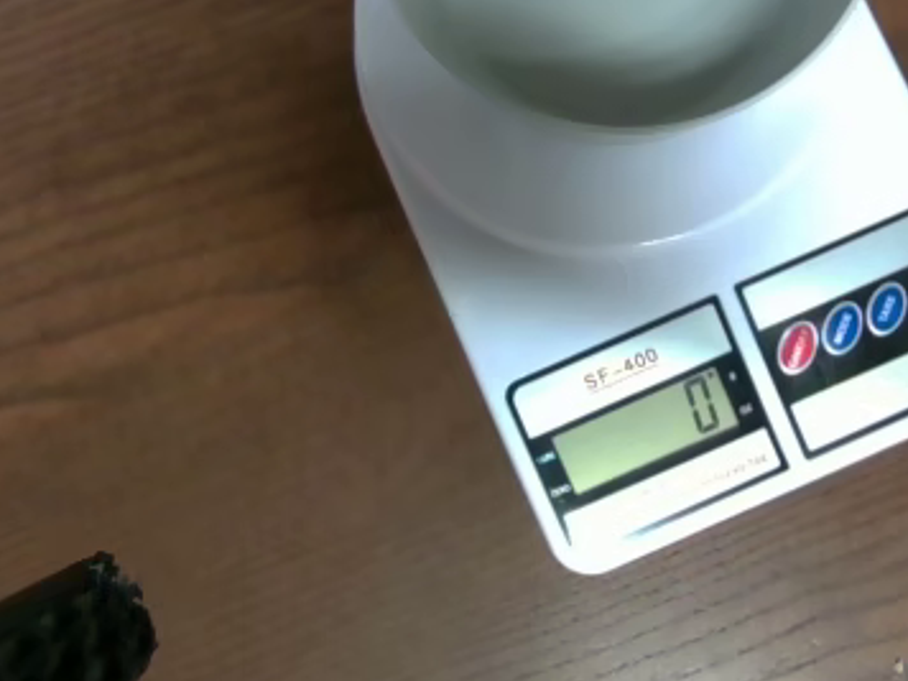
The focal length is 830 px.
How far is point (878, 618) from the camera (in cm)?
25.3
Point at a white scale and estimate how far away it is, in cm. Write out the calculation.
Location: (720, 289)
Edges: (438, 281), (905, 83)
Span in pixels = sqrt((905 - 438)^2 + (281 - 83)^2) = 507 px
Actual span: about 15.1 cm
Distance = focal length * actual span / span in pixels = 830 * 15.1 / 507 = 24.7 cm
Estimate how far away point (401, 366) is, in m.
0.264
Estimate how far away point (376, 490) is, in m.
0.261
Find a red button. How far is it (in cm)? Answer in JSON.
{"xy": [799, 343], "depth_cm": 24.3}
